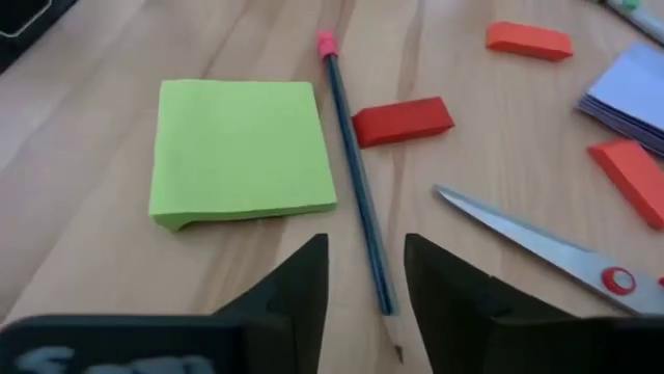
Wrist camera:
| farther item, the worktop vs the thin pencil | The worktop |
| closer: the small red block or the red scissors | The red scissors |
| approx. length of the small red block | 5.0 centimetres |
